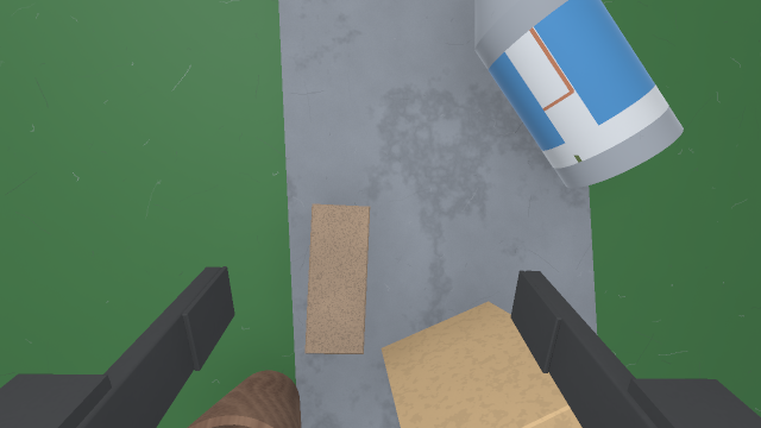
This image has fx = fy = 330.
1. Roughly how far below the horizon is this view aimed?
Approx. 85 deg
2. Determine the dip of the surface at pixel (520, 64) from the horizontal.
Approx. 65 deg
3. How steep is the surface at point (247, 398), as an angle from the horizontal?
Approx. 80 deg
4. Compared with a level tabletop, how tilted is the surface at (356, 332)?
Approx. 0 deg
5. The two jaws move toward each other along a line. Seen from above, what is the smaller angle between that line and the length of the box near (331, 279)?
Approx. 88 deg
